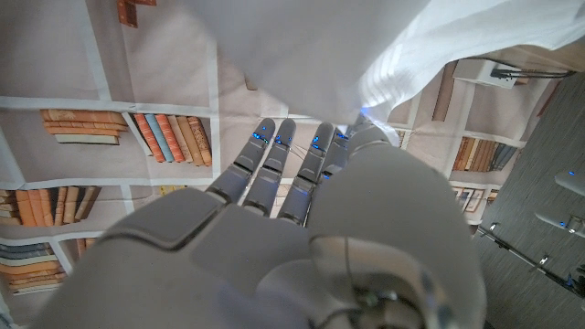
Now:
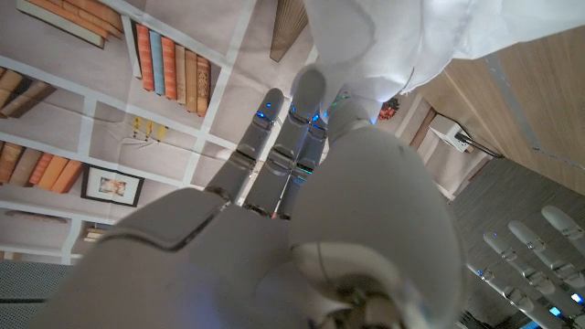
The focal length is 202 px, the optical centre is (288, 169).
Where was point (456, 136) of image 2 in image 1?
[493, 75]
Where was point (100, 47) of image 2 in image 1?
[116, 144]
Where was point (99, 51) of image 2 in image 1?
[117, 147]
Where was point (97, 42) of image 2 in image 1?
[113, 141]
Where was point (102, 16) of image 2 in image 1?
[110, 120]
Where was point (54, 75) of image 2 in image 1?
[95, 178]
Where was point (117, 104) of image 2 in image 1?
[143, 182]
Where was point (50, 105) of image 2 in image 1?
[102, 201]
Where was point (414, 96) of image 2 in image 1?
hidden
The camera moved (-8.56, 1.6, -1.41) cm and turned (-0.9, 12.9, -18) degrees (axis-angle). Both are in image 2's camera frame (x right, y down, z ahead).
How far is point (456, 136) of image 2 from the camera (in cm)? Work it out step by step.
Same point in image 1: (493, 75)
Lens distortion: small, but non-square pixels can throw off triangulation
Estimated depth ≈ 62.7 cm
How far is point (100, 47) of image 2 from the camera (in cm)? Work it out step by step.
Same point in image 1: (116, 144)
Lens distortion: small, but non-square pixels can throw off triangulation
Estimated depth ≈ 34.0 cm
